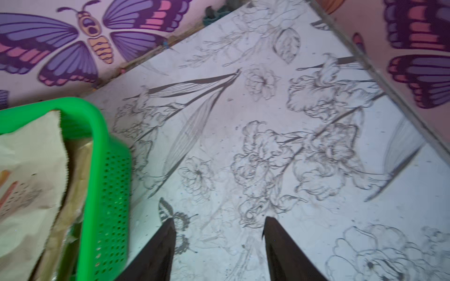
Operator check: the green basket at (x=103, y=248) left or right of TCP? Should be left.
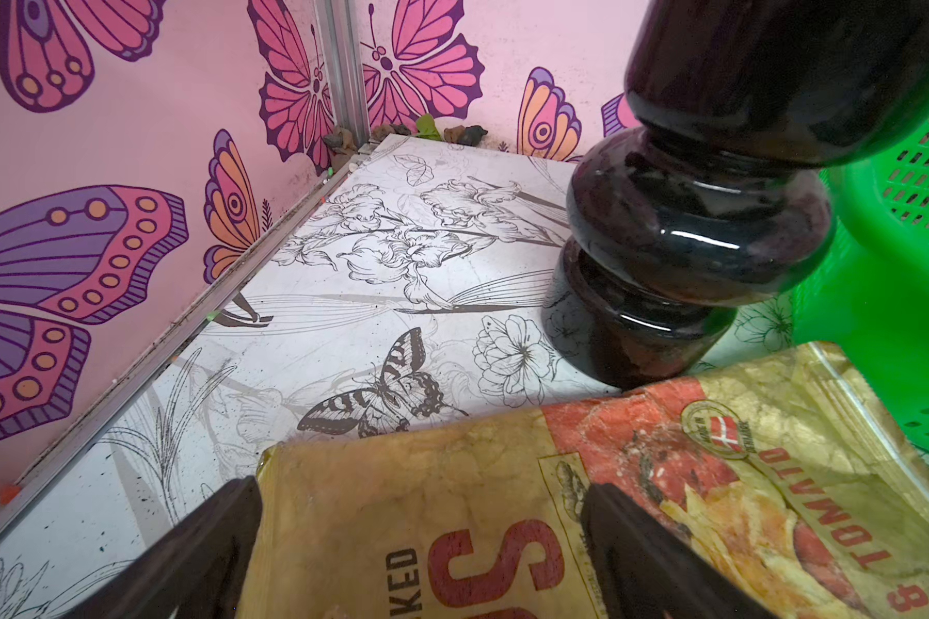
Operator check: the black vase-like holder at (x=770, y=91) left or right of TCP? Should be right.
